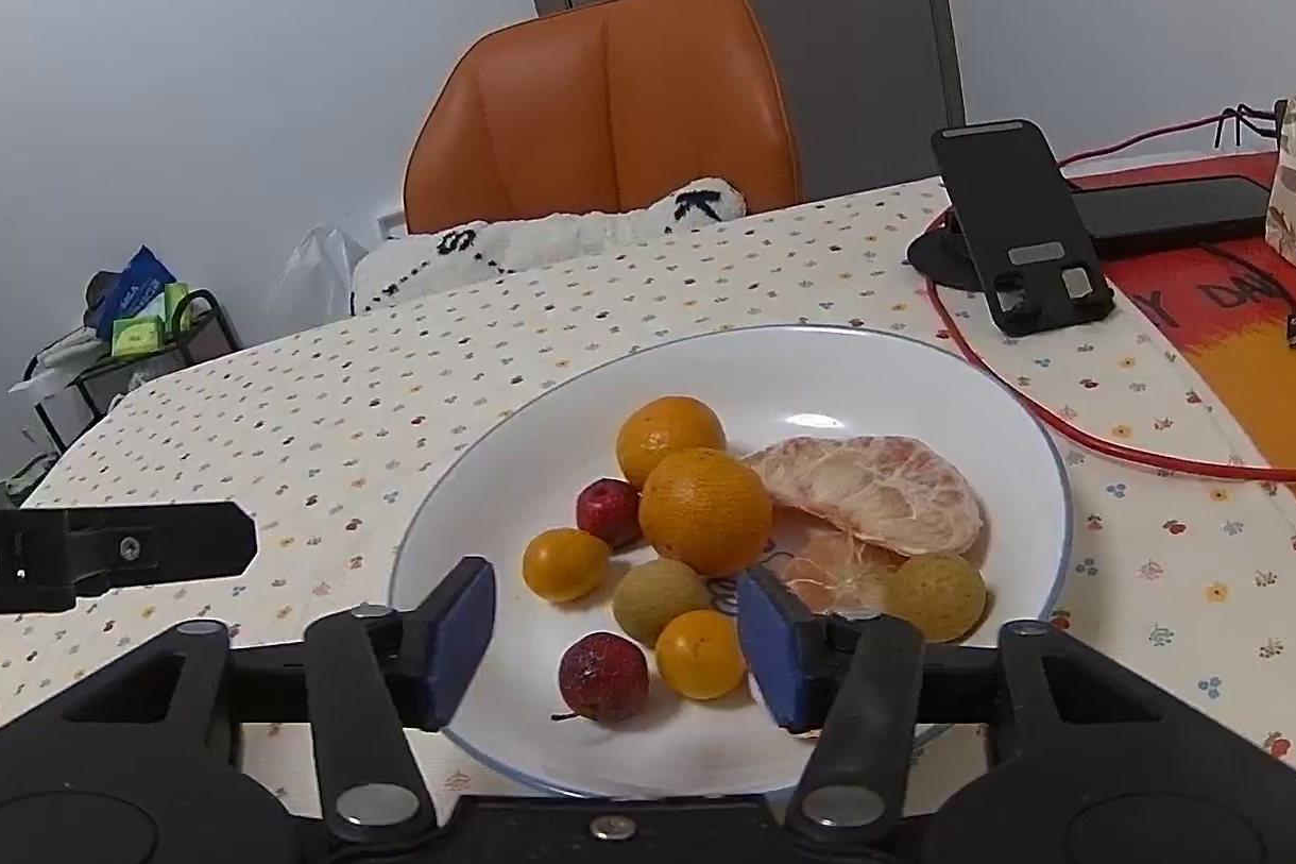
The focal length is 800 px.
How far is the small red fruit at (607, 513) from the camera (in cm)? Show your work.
True size ≈ 2.2 cm
Edges: (607, 478), (607, 543)
Size in pixels = 543 - 478 = 65 px
Depth = focal length * true size / size in pixels = 800 * 2.2 / 65 = 27.1 cm
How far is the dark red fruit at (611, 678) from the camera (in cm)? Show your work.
True size ≈ 2.5 cm
Edges: (558, 678), (648, 678)
Size in pixels = 648 - 558 = 90 px
Depth = focal length * true size / size in pixels = 800 * 2.5 / 90 = 22.2 cm
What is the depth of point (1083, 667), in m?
0.075
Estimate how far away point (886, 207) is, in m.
0.483
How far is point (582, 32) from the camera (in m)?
0.832
